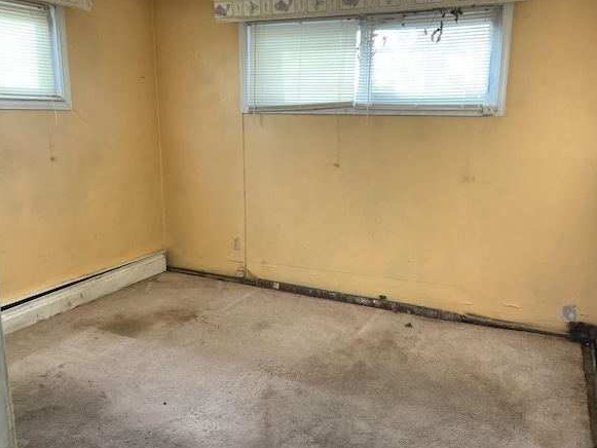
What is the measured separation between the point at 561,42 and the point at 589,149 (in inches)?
25.6

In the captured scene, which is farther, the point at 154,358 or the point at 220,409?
the point at 154,358

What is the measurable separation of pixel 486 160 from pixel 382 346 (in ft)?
4.51

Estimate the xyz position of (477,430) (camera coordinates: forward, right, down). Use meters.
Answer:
(2.16, 0.82, 0.94)

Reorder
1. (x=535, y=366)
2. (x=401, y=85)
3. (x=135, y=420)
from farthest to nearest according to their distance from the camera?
(x=401, y=85) > (x=535, y=366) > (x=135, y=420)

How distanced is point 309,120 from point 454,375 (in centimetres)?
203

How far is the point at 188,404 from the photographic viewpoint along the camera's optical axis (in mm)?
2367

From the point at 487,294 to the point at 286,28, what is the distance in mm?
2372

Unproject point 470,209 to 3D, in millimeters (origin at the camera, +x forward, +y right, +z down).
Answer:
(3217, 1155, -100)

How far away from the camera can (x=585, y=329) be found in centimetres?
303

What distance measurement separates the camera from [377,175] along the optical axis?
3452 millimetres

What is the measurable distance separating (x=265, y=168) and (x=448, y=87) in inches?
58.6

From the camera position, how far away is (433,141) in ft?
10.6

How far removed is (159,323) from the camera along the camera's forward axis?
330 cm

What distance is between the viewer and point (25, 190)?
319 centimetres

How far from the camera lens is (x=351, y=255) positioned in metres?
3.67

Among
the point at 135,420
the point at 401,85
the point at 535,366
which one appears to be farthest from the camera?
the point at 401,85

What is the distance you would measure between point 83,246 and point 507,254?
119 inches

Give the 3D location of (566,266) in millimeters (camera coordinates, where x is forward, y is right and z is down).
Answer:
(3030, 1711, 272)

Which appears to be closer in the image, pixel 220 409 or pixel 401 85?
pixel 220 409

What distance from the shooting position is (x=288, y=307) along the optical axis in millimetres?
3592

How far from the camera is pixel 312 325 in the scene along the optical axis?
3.28 metres

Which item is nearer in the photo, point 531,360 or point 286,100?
point 531,360
